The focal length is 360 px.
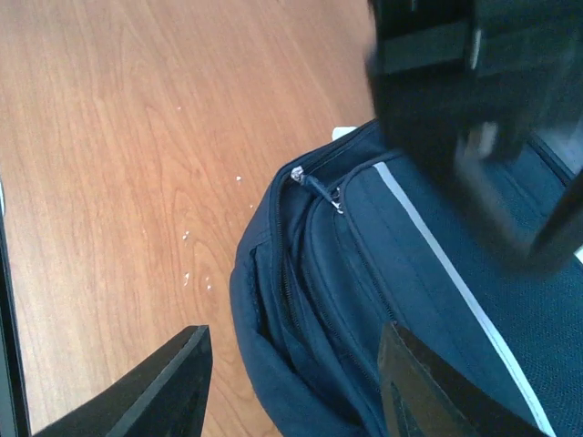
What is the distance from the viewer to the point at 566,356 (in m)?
0.234

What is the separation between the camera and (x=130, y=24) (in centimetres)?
38.1

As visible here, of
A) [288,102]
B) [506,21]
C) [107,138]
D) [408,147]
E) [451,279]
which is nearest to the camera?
[506,21]

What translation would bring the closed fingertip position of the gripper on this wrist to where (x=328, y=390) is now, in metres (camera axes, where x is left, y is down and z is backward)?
(-0.021, 0.073, -0.125)

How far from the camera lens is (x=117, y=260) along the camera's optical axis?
27.7cm

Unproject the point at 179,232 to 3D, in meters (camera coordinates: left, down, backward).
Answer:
(0.094, 0.012, -0.300)

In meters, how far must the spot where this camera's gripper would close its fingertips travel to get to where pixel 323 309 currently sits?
0.151

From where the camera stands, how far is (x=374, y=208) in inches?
10.73

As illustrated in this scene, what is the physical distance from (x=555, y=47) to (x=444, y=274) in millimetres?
202

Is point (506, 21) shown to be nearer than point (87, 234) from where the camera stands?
Yes

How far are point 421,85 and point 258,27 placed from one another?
16.25 inches

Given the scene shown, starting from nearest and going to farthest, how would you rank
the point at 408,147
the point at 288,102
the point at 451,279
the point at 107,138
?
the point at 408,147
the point at 451,279
the point at 107,138
the point at 288,102

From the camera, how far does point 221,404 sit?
0.255m

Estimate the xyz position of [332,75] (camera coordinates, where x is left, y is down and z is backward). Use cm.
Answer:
(-4.9, -17.2, -42.9)

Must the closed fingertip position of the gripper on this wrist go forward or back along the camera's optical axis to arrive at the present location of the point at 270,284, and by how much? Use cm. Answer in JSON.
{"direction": "forward", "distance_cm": 14.8}

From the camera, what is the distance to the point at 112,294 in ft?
0.874

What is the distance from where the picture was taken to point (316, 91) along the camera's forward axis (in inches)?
16.19

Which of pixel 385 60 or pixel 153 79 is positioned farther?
pixel 153 79

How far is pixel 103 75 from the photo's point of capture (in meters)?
0.345

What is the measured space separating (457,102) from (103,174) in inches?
11.82

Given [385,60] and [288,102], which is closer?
[385,60]

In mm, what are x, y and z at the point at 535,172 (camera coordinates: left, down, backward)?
(-214, -40, -311)

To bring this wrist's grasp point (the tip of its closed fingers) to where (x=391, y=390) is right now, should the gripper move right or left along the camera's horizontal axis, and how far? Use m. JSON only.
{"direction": "right", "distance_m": 0.025}

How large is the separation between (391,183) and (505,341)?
0.134 metres

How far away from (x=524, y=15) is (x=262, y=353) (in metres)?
0.204

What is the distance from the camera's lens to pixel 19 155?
0.291 metres

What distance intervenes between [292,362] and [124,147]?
9.27 inches
